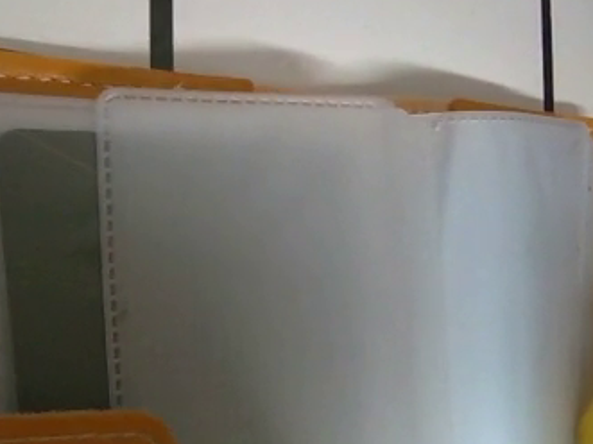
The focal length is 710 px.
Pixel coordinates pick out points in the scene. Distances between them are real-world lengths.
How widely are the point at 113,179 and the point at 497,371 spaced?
0.261ft

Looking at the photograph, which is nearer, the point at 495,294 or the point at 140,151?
the point at 140,151

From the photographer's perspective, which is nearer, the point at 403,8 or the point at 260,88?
the point at 260,88

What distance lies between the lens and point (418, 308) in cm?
12.1

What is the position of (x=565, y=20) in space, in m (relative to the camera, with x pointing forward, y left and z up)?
(0.179, -0.065, 0.048)

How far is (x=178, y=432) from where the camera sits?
0.092 metres

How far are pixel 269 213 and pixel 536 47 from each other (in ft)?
0.319

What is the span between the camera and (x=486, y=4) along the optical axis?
0.528ft

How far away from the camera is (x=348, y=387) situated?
0.109 metres

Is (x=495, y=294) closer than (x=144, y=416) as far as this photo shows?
No

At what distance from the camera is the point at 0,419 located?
7.7 cm

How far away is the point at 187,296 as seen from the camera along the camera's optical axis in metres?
0.096

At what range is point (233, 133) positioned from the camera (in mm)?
103

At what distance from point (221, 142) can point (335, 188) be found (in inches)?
0.81

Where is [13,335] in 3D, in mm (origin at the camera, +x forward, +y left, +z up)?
(84, 34, -14)

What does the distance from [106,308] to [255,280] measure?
22 mm

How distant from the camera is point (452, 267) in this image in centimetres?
12.6

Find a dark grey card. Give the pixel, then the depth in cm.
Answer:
(54, 271), 8.7 cm
